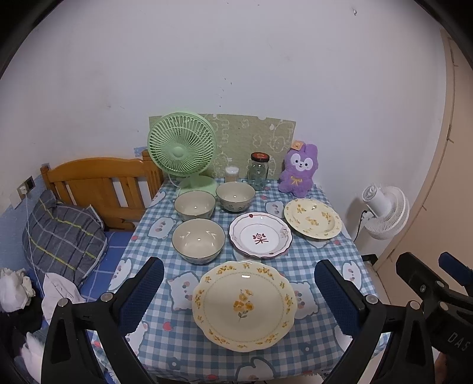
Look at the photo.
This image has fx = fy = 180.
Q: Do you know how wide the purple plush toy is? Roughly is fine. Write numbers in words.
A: Twelve centimetres
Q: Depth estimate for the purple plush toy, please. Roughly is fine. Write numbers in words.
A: Sixty-six centimetres
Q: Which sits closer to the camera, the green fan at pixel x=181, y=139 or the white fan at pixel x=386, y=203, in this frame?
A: The green fan
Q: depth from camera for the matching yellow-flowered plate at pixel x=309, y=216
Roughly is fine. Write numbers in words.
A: Sixty-one centimetres
